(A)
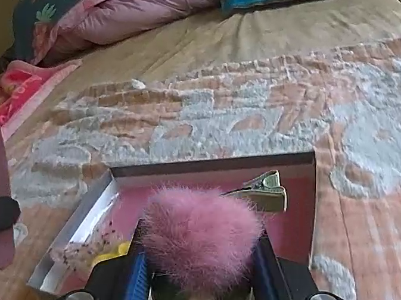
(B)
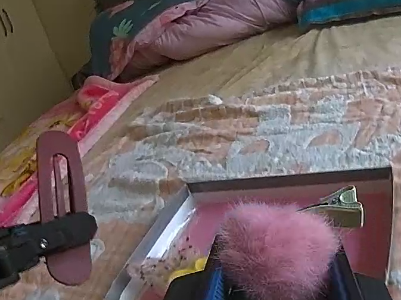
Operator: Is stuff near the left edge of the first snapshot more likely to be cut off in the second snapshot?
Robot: no
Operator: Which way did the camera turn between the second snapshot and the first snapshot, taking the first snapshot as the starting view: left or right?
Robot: left
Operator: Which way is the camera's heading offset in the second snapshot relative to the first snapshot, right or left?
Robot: left
